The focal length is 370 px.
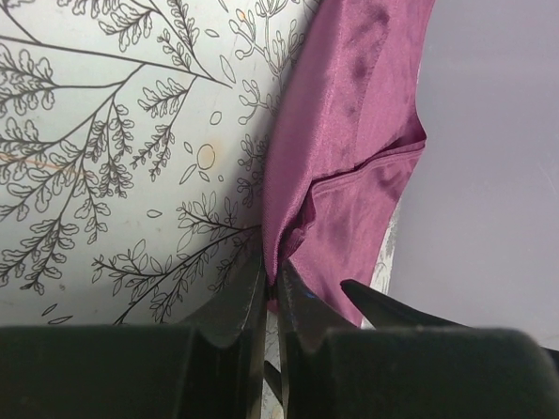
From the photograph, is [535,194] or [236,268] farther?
[535,194]

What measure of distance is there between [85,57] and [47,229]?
4.0 cm

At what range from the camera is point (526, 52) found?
1.250 feet

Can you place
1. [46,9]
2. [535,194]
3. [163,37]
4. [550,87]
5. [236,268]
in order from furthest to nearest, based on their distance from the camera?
[535,194]
[550,87]
[236,268]
[163,37]
[46,9]

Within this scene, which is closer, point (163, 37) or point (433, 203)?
point (163, 37)

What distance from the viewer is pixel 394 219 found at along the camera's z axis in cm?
43.5

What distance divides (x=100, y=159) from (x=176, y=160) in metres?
0.026

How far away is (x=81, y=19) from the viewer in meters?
0.081

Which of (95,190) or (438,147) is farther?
(438,147)

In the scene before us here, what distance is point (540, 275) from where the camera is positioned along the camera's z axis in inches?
17.09

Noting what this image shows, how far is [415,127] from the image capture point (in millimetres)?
380

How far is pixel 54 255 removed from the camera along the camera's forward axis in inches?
3.38

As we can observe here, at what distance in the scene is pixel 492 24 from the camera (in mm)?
388

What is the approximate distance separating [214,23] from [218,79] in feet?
0.055

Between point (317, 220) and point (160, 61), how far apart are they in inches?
5.18

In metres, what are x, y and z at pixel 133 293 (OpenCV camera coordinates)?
(-0.044, 0.025, 0.109)

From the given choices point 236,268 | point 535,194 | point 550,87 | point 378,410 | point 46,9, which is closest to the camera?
point 378,410

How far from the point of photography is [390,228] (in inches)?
16.87

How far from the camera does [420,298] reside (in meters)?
0.508

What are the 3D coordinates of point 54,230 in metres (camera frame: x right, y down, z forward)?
(-0.053, 0.005, 0.085)

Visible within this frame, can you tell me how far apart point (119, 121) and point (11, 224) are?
3.5cm

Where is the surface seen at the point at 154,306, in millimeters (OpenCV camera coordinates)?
(-40, 31, 118)

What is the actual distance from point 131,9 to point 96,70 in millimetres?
19
